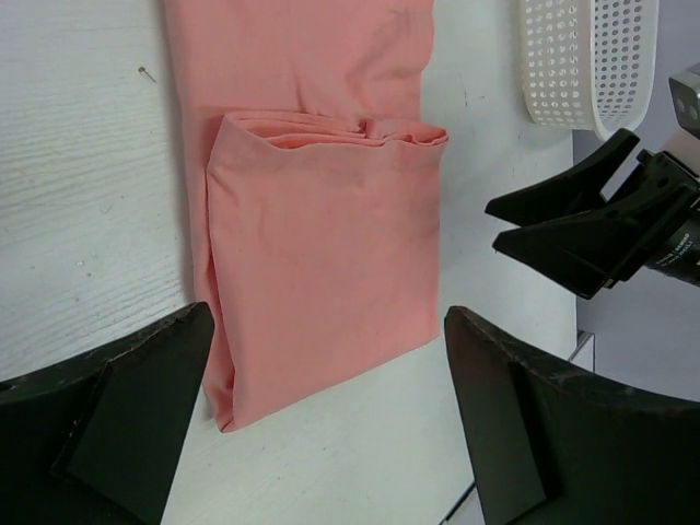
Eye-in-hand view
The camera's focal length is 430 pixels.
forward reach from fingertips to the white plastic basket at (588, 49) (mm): 362
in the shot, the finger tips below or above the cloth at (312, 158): below
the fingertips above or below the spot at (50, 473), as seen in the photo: above
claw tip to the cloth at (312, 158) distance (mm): 156
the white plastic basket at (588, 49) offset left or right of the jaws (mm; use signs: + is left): -253
